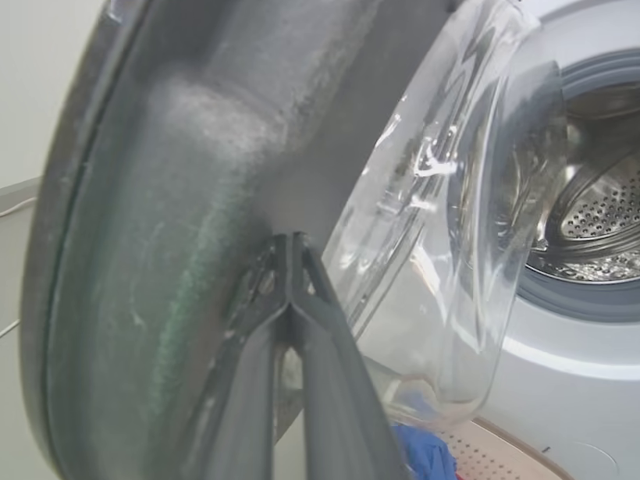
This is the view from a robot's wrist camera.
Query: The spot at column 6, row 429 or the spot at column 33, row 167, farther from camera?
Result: the spot at column 33, row 167
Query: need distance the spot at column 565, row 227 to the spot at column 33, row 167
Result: 47.0 inches
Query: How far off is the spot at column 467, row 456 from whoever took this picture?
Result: 23.8 inches
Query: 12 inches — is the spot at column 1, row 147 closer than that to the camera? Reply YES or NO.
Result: NO
